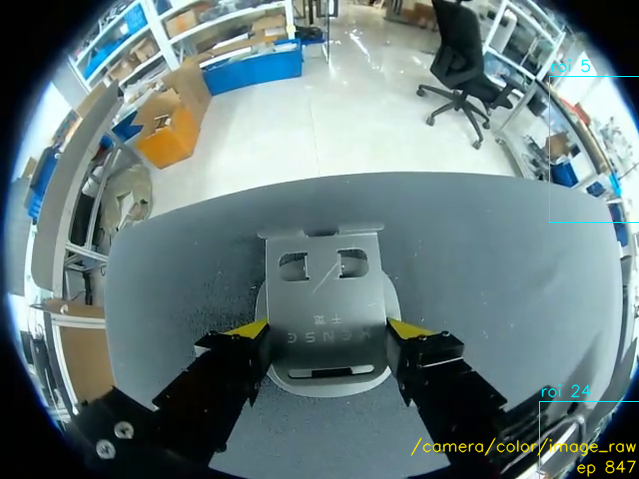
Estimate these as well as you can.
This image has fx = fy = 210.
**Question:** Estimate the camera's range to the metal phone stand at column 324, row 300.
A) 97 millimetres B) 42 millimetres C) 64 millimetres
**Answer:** A

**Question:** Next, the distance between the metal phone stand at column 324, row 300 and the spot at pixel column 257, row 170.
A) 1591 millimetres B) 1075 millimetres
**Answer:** B

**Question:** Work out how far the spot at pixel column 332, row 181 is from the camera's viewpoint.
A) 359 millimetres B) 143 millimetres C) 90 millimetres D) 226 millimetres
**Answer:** B

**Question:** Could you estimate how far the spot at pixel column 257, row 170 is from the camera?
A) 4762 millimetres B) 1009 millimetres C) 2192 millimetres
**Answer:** B

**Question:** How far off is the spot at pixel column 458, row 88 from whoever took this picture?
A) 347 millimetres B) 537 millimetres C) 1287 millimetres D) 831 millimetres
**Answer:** D

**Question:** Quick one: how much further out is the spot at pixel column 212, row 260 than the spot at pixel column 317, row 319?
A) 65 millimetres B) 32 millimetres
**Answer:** B

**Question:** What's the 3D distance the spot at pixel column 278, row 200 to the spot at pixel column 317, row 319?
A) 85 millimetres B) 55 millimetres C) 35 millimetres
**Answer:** A

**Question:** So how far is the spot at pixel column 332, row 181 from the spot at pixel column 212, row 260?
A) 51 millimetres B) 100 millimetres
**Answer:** B

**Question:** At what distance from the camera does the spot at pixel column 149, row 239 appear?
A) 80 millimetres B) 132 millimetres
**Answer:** B

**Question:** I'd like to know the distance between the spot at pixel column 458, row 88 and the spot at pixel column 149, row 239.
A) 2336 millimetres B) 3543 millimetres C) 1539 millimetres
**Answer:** C

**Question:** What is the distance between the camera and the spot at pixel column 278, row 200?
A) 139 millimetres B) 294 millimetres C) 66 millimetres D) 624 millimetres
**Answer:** A

